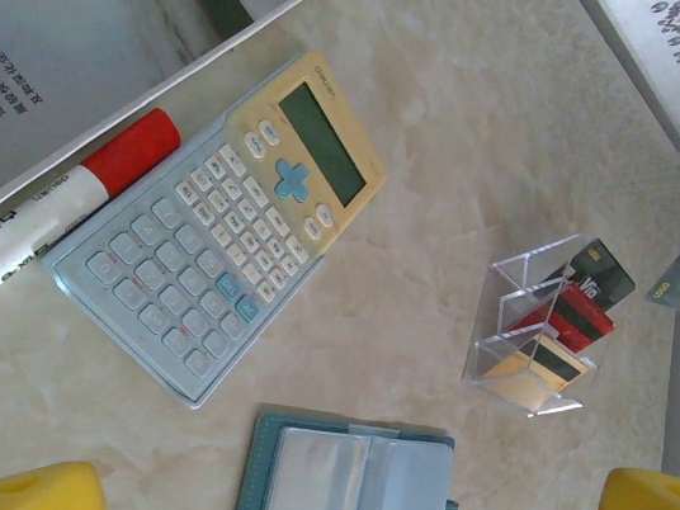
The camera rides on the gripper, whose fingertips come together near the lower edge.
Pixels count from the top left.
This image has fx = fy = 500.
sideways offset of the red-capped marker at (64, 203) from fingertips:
9.8 centimeters left
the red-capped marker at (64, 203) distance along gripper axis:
9.8 centimeters
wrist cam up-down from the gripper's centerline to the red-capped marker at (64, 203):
3.0 centimeters up
